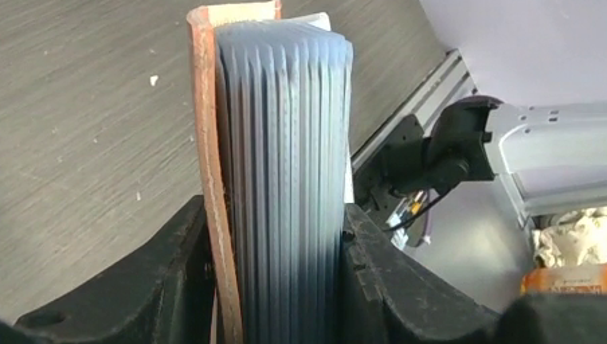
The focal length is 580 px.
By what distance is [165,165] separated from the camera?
0.50 m

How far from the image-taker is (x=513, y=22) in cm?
86.0

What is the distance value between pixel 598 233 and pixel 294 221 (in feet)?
3.26

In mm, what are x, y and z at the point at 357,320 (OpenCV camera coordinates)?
(9, 25, 99)

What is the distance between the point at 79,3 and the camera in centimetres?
46.8

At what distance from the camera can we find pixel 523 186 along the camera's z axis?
100.8cm

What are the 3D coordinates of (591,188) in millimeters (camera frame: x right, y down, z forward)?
(457, 25, 940)

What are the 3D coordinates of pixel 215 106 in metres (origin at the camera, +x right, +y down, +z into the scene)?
(-0.016, -0.012, 0.101)

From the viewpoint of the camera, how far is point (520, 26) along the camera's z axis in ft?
2.82

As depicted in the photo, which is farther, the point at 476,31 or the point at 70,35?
the point at 476,31

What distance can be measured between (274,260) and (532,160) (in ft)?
1.80

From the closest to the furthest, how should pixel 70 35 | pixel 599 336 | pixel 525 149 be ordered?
pixel 599 336 → pixel 70 35 → pixel 525 149

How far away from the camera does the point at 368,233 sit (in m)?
0.12

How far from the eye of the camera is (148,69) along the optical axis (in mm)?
506

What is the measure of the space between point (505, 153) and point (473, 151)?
0.03 metres

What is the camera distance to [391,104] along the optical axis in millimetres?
780

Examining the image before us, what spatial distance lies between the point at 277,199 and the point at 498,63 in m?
0.88

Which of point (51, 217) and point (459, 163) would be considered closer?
point (51, 217)

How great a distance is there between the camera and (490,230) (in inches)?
35.55

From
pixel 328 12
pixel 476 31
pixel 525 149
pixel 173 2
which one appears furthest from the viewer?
pixel 476 31

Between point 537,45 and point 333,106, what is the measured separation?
85.0 cm

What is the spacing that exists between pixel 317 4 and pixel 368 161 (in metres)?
0.20

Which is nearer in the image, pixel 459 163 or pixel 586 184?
pixel 459 163
